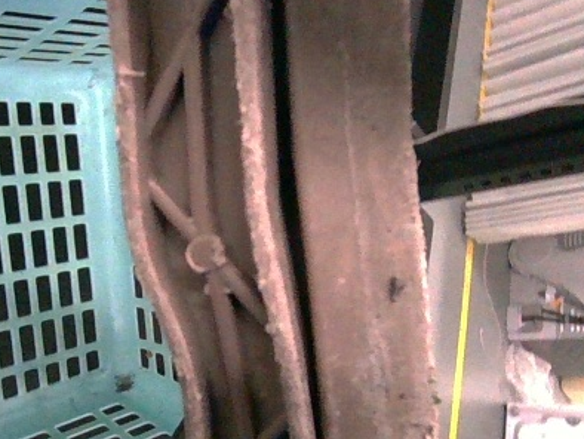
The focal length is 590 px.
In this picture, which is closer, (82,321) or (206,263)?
(206,263)

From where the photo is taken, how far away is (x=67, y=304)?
34.1cm

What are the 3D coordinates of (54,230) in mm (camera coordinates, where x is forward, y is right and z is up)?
(334, -139, -6)

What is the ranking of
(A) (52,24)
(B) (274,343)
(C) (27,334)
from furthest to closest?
1. (C) (27,334)
2. (A) (52,24)
3. (B) (274,343)

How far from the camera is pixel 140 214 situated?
7.2cm

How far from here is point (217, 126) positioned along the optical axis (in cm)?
7.5

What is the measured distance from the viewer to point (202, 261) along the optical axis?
7.3 centimetres

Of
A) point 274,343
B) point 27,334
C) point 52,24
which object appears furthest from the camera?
point 27,334

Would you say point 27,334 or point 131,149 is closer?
point 131,149

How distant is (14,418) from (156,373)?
8.7 cm

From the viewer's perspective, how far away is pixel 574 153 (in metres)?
0.715

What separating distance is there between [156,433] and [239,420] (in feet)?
0.935

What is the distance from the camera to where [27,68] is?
309 mm

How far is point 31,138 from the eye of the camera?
321 mm

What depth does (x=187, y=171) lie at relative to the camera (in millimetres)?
76

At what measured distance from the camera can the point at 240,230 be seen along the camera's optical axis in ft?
0.242

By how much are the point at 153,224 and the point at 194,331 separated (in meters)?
0.015

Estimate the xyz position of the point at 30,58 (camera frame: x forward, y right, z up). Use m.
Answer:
(0.295, -0.133, 0.082)

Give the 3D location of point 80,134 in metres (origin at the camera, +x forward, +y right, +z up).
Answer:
(0.343, -0.125, 0.050)

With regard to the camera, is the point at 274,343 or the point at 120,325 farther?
the point at 120,325

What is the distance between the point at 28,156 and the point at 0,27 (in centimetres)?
9.2

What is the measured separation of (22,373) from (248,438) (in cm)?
29.8
